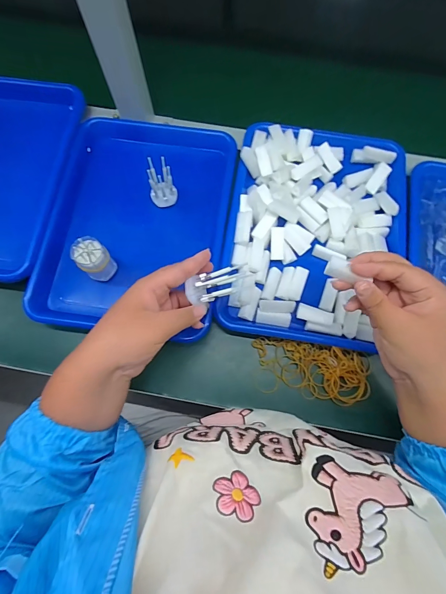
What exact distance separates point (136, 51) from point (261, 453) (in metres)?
0.50

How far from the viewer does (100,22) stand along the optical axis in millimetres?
370

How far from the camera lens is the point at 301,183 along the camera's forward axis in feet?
1.58

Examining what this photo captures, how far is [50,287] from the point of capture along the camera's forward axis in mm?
448

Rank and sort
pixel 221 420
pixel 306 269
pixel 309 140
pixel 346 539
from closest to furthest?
pixel 346 539, pixel 221 420, pixel 306 269, pixel 309 140

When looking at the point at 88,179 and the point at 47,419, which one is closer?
the point at 47,419

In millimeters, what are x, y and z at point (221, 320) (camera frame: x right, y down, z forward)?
(-2, 31, 427)

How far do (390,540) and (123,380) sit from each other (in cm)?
25.3

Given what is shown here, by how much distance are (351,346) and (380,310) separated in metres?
0.12

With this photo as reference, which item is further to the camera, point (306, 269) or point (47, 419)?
point (306, 269)

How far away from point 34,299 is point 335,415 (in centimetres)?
42.8

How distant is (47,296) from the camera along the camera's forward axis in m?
0.44

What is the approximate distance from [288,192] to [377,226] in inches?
5.46

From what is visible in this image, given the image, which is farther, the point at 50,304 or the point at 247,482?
the point at 50,304

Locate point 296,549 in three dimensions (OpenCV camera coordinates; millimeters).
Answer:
(45, 154, 196)

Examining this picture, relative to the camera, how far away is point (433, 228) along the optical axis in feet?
1.51

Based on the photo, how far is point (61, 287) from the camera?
455 millimetres

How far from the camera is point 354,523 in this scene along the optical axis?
215 millimetres

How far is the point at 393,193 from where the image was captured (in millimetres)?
477

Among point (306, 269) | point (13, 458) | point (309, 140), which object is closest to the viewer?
point (13, 458)

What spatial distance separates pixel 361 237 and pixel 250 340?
0.700 ft

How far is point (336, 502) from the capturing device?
0.23 metres

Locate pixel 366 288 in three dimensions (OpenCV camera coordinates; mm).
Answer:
(142, -8, 317)
